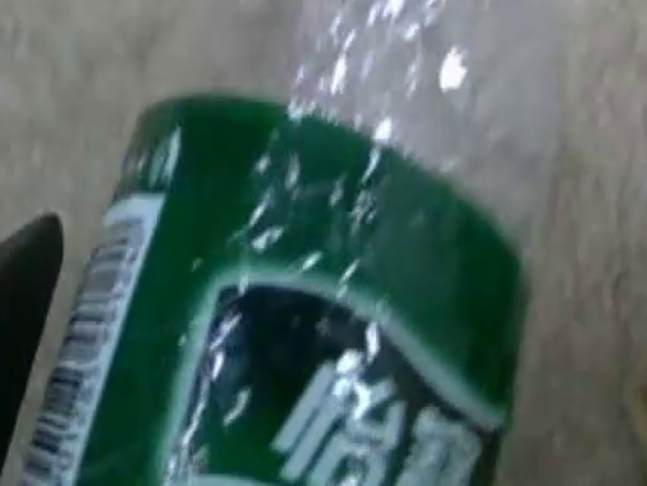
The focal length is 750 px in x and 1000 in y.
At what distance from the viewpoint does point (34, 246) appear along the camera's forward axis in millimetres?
117

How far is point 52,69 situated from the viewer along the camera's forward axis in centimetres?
13.8

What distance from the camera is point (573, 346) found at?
140mm

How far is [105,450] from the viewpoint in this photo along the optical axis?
0.079 metres

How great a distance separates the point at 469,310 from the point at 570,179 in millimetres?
68

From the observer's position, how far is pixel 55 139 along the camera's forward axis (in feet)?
0.447

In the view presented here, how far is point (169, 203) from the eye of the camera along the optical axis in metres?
0.084

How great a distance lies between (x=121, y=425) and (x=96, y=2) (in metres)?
0.082

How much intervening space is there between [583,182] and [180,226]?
0.091 meters

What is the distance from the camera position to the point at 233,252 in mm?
81

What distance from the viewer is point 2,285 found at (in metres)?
0.105

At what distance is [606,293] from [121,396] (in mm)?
96

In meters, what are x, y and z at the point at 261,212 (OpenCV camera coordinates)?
(-0.007, -0.003, 0.081)

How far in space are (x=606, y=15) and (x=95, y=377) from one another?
118mm

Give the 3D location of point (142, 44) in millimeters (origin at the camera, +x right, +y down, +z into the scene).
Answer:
(-35, -28, 141)

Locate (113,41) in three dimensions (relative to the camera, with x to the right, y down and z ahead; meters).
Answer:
(-0.040, -0.029, 0.140)

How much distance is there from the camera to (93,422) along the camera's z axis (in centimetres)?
8.1
